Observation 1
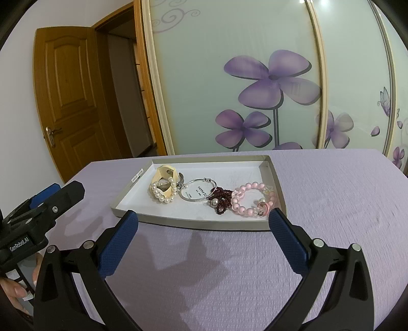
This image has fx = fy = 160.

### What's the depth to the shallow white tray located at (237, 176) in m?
0.328 m

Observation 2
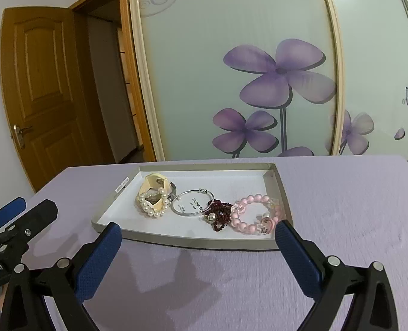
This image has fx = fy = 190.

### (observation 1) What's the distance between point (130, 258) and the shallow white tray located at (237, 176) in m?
0.256 m

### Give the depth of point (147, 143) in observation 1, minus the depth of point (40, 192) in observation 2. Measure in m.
2.186 m

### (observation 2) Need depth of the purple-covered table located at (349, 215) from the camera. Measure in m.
0.222 m

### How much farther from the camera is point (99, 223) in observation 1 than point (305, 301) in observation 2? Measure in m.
0.115 m

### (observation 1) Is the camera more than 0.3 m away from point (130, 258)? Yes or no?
No

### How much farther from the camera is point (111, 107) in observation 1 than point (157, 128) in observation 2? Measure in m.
0.749 m

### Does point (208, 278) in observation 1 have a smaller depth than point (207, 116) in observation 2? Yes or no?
Yes

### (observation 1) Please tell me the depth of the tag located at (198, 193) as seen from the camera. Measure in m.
0.296 m

